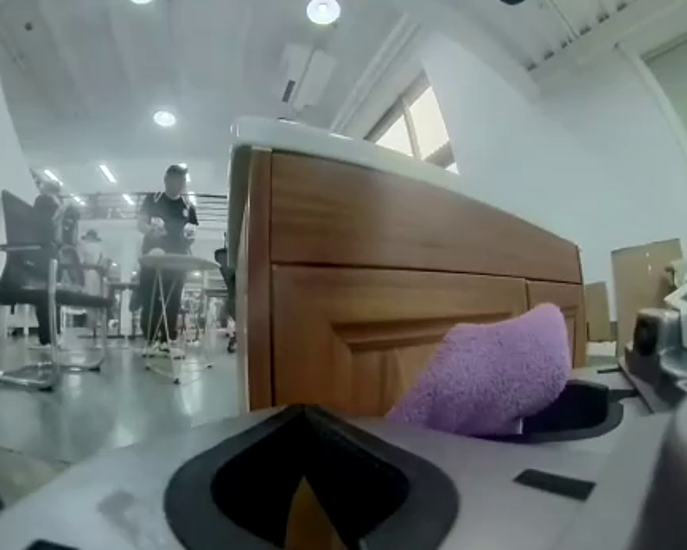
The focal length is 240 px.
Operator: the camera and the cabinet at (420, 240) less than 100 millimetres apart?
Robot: Nope
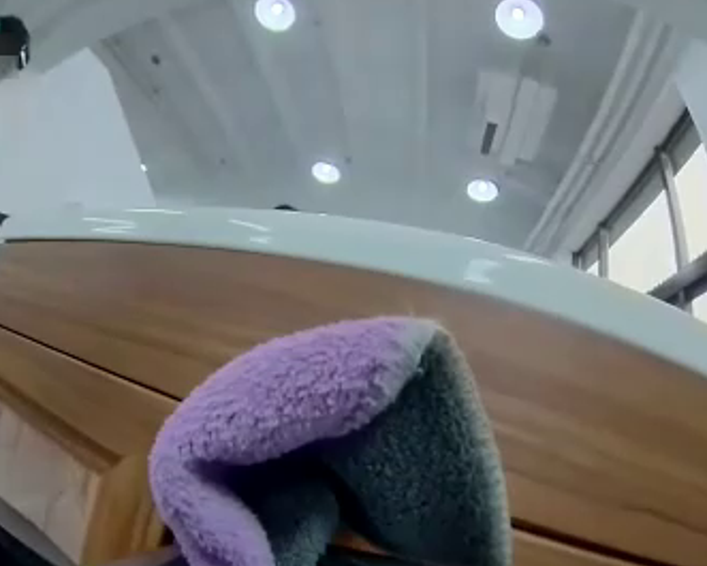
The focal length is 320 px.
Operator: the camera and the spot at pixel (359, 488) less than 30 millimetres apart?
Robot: Nope
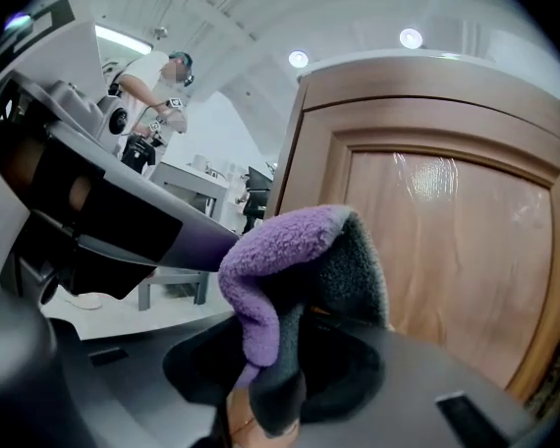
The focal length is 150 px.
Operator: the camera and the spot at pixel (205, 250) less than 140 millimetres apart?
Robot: Yep
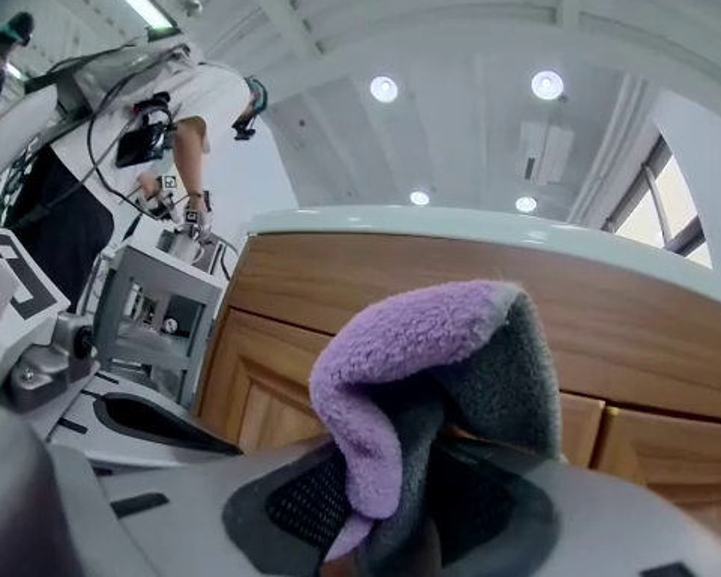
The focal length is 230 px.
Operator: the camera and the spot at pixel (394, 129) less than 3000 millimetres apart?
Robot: Nope
